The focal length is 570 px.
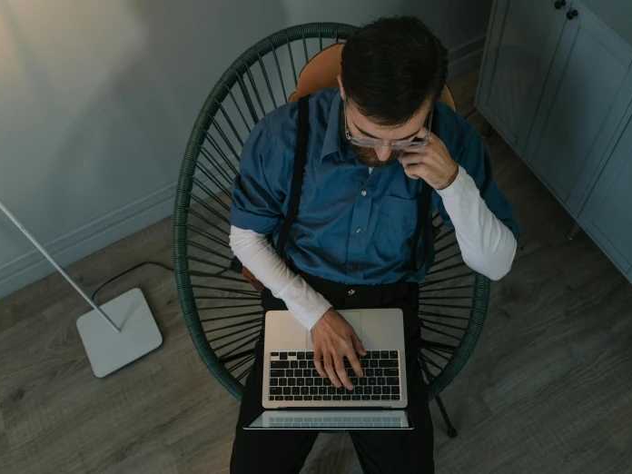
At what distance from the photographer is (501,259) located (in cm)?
116

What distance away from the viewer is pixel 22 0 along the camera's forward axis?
1.22 m

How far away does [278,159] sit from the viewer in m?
1.14

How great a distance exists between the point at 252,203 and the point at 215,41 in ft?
2.01

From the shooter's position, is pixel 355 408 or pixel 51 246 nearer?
pixel 355 408

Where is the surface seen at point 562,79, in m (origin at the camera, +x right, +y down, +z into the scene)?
(0.67, -0.43, 1.53)

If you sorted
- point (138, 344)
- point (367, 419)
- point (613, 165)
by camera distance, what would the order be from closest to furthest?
1. point (367, 419)
2. point (613, 165)
3. point (138, 344)

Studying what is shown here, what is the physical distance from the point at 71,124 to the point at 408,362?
1.08 meters

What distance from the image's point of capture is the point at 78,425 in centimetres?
169

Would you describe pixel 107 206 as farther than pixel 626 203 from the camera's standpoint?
Yes

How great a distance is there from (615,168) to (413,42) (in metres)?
0.91

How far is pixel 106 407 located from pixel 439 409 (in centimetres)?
98

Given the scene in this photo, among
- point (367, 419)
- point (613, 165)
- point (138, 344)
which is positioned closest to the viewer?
point (367, 419)

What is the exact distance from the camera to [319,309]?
3.98ft

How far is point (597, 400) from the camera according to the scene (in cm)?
163

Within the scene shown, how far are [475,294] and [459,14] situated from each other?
1181 millimetres

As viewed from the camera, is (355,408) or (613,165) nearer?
(355,408)

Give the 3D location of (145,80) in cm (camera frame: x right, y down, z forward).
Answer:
(-46, -42, 154)

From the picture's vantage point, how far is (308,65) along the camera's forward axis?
1.23m

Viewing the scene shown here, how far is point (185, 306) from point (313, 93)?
1.76ft

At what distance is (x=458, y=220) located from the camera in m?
1.08

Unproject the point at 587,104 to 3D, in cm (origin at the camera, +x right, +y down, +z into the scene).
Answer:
(71, -35, 149)

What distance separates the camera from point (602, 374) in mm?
1665
